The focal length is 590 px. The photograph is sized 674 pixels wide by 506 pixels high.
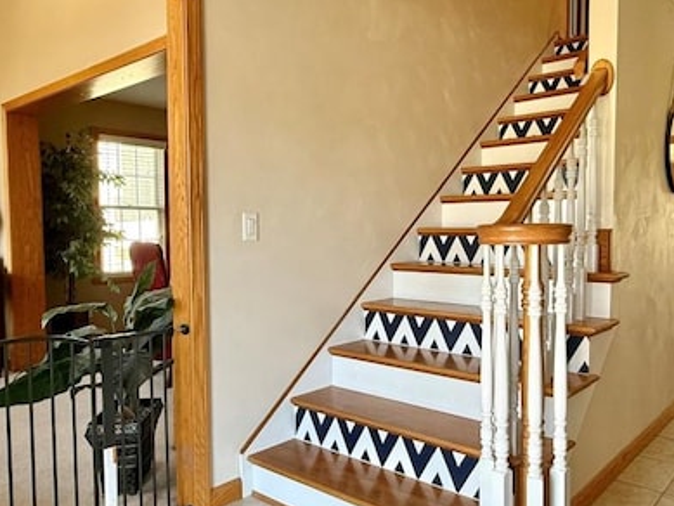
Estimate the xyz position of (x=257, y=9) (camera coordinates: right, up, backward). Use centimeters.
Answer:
(-33, 103, -255)

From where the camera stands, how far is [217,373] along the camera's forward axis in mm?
2440

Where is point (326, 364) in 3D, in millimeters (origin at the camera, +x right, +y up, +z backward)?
(-41, -539, -2835)

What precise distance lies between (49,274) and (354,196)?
3.56 meters

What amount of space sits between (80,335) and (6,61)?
342 centimetres

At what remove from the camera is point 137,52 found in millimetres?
3239

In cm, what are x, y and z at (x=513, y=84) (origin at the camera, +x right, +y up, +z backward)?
(133, 126, -427)

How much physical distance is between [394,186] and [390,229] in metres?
0.24

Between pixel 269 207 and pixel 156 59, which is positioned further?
pixel 156 59

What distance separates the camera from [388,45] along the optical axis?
3.18m

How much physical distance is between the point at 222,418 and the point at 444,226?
1.76 m

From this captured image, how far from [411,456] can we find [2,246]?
420cm

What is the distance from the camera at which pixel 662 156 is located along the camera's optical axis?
119 inches

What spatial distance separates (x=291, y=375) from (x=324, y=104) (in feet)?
4.19

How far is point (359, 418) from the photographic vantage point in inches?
93.2

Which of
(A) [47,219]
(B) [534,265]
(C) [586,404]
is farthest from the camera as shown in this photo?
(A) [47,219]

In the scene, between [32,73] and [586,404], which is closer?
[586,404]

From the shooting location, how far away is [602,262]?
2.43 meters

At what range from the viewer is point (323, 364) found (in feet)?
9.25

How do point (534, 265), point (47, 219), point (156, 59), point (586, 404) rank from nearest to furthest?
point (534, 265)
point (586, 404)
point (156, 59)
point (47, 219)

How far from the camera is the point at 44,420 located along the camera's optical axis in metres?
3.70

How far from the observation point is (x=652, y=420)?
2.99m
